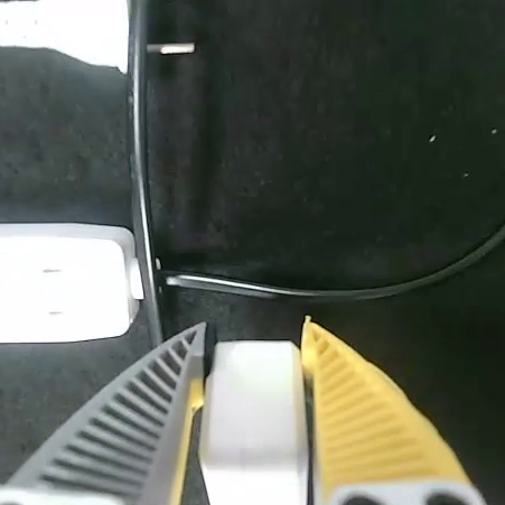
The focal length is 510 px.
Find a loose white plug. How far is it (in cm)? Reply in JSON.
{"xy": [63, 27], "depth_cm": 12.5}
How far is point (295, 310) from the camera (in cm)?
15.5
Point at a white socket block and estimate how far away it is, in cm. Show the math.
Pixel: (34, 283)
Edge pixels: (35, 224), (37, 343)
Span in pixels = √((37 - 35)² + (343 - 224)²) = 119 px
True span ≈ 3.2 cm
Distance = focal length × true span / span in pixels = 510 × 3.2 / 119 = 13.7 cm
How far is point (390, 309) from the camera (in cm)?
15.4
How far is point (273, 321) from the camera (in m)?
0.156
